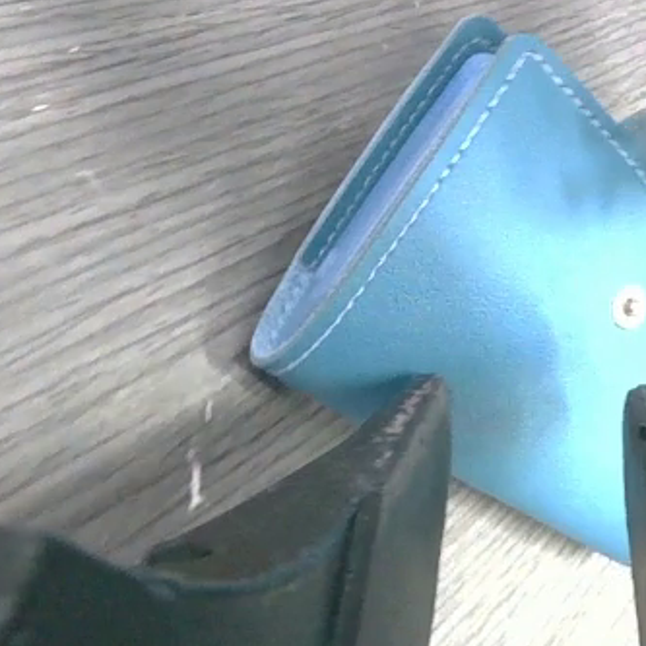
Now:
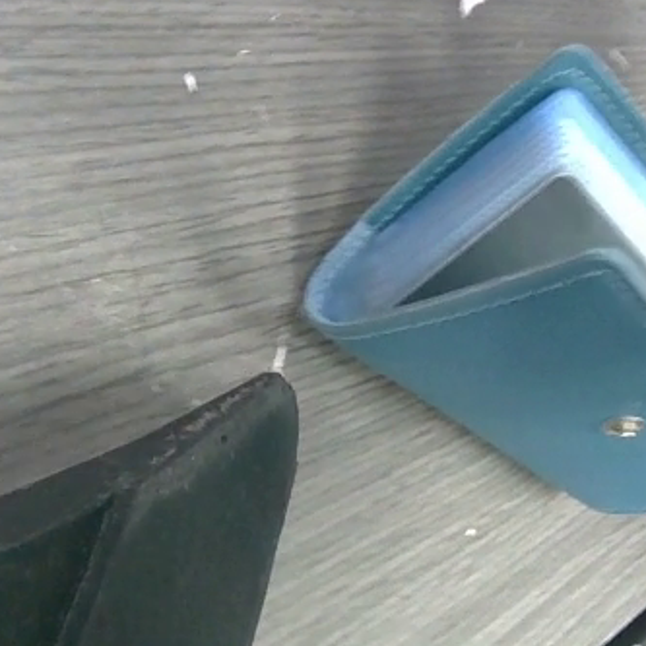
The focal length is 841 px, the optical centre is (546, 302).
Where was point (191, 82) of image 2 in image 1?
out of view
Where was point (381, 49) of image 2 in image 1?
[234, 55]
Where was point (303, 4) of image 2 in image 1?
[110, 24]
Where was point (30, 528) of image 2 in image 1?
on the gripper
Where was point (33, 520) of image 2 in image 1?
on the gripper
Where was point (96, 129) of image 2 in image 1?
out of view
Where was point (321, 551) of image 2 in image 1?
out of view
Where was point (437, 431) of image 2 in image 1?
hidden
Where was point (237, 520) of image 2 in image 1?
on the gripper
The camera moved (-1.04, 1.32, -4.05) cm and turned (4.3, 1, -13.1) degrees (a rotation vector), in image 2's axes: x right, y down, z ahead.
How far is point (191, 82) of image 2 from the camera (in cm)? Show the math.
Same point in image 1: out of view, so can't triangulate
Depth by eye ≈ 15.8 cm
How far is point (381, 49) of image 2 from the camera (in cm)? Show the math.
Same point in image 1: (234, 55)
Lens distortion: small
Corrected for the turn = (234, 55) rotated by (-4.3, -1, 13.1) degrees = (281, 56)
Parallax in x = 281 - 381 = -100 px
Pixels from centre = 281 - 546 = -265 px
Depth = (focal length · move right - pixels from centre · move ahead) / parallax = (841 · (-1.04) - (-265) · (-4.05)) / (-100) = (-874.64 - 1073.25) / (-100) = -1947.89 / (-100) = 19.5 cm
